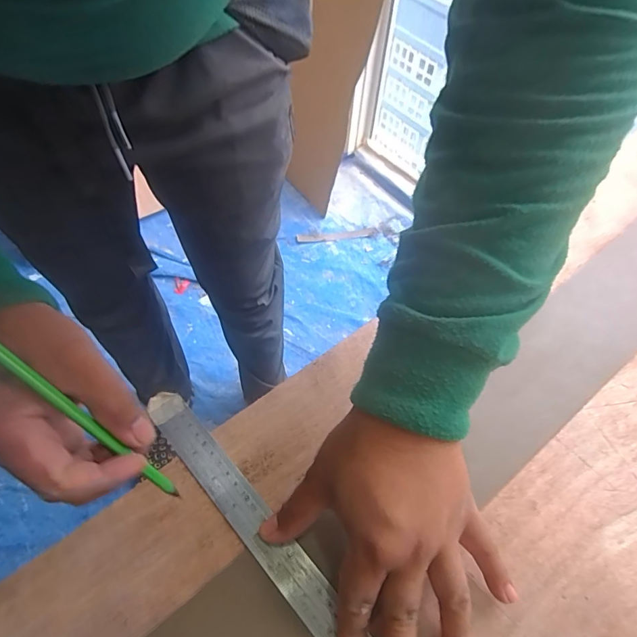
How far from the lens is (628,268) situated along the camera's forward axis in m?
0.428

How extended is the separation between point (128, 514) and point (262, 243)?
0.413 metres

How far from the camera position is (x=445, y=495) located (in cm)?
22.8

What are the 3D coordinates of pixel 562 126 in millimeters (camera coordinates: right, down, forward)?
(105, -79, 208)

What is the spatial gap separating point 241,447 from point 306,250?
106.4cm

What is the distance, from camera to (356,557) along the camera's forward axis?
216mm

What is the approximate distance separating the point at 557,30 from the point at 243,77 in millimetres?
323

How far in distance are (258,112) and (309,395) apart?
0.309m

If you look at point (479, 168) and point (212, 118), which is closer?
point (479, 168)

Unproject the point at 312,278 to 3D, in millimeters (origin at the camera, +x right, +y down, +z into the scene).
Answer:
(-22, -99, 1276)

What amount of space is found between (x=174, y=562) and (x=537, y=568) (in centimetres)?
24.6

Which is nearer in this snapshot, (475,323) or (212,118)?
(475,323)

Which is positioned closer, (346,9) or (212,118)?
(212,118)

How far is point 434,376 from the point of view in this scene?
0.217 metres

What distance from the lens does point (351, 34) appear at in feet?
3.842

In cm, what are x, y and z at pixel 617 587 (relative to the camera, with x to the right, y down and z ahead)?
(20.0, 18.2, 26.7)

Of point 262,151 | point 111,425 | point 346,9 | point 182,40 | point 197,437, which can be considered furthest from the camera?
point 346,9

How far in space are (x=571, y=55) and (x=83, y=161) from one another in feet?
1.363

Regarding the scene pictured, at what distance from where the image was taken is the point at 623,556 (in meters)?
0.278

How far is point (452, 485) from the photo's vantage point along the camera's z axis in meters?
0.232

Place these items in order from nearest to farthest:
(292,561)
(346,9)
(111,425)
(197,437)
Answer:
(111,425) < (292,561) < (197,437) < (346,9)

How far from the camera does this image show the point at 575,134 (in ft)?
0.684

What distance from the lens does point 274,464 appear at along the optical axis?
0.305 meters
